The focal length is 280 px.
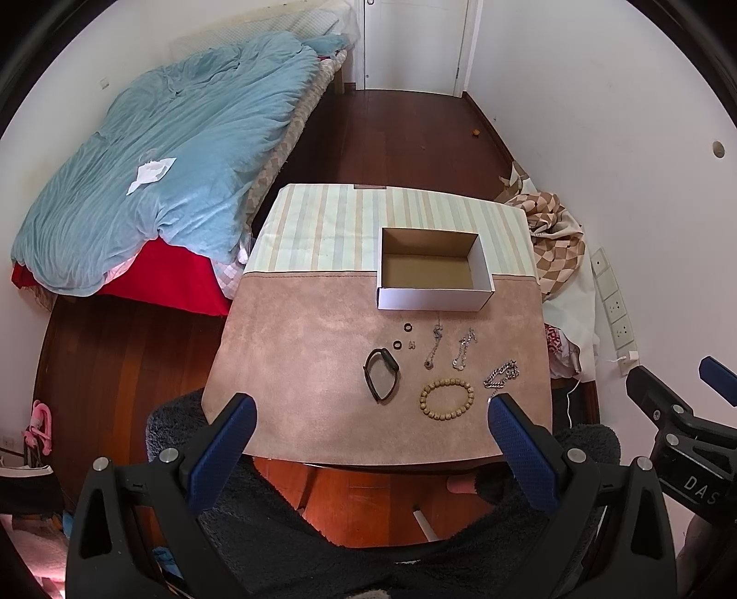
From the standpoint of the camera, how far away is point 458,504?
66.7cm

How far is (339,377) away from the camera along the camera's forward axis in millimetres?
416

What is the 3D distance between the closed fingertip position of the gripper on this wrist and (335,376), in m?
0.297

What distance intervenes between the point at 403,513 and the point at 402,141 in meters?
1.795

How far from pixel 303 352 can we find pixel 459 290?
256 mm

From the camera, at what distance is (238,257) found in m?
0.581

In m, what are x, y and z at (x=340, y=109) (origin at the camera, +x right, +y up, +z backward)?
(-0.221, 1.493, -1.682)

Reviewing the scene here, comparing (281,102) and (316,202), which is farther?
(281,102)

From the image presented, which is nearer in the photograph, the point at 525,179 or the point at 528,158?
the point at 525,179

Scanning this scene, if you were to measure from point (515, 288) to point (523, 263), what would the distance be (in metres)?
0.076

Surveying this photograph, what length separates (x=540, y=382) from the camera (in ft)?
1.344

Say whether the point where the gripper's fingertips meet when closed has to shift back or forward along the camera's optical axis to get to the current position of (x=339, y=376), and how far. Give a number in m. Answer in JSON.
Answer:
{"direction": "forward", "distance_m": 0.286}

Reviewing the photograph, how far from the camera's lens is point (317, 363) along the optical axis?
1.394ft

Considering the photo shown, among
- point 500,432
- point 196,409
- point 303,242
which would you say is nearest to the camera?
point 500,432

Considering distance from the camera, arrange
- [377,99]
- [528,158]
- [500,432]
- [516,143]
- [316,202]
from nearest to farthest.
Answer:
1. [500,432]
2. [316,202]
3. [528,158]
4. [516,143]
5. [377,99]

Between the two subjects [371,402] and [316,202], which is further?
[316,202]

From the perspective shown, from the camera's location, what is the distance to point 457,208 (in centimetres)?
58.0

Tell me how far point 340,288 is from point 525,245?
408 millimetres

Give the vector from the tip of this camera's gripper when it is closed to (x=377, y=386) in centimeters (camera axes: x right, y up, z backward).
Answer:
(1.1, -7.5, -28.0)

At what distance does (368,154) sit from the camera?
4.543ft

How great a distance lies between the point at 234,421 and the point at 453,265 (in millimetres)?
480

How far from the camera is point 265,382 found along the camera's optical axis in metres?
0.408

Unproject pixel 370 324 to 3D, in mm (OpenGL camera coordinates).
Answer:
(1, -19, -456)

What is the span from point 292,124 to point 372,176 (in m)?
0.585

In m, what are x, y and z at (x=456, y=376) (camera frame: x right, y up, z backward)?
(0.134, -0.099, -0.417)

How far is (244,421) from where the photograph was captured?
9.6cm

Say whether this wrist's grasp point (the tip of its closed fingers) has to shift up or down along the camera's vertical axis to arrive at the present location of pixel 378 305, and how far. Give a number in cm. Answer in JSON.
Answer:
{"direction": "up", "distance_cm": 4.6}
